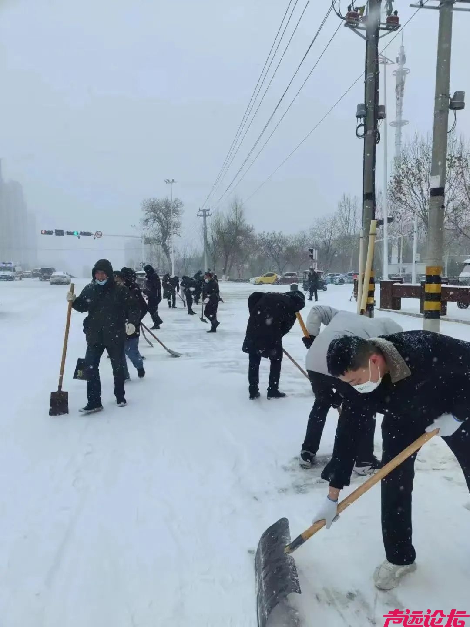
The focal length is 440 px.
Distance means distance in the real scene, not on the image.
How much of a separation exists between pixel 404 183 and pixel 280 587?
2208cm

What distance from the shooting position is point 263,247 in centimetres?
5841

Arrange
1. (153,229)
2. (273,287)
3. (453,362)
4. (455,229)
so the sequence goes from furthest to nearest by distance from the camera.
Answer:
(153,229) > (273,287) > (455,229) > (453,362)

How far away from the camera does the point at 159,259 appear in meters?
66.2

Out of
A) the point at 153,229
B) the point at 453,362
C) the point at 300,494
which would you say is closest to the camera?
the point at 453,362

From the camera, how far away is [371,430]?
149 inches

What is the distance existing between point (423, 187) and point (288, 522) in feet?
68.0

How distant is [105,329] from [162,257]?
223ft

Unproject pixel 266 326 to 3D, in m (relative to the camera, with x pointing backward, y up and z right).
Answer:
(-5.28, -0.16, 0.37)

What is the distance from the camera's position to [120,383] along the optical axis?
546 centimetres

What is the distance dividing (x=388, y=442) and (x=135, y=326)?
4195mm

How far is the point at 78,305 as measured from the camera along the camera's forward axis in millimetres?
5176

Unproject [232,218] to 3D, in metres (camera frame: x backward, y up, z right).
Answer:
(-52.72, 11.36, -0.29)

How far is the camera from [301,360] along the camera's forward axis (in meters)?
8.17

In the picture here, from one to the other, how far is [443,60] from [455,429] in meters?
5.24

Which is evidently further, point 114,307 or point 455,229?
point 455,229

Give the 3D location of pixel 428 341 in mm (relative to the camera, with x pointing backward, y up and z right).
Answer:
(-2223, -140, 972)

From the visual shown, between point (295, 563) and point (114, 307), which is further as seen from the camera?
point (114, 307)

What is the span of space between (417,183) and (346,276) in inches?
820

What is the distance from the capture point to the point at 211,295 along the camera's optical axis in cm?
1165

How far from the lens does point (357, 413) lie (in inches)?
91.5

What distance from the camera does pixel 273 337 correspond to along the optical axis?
17.3 feet
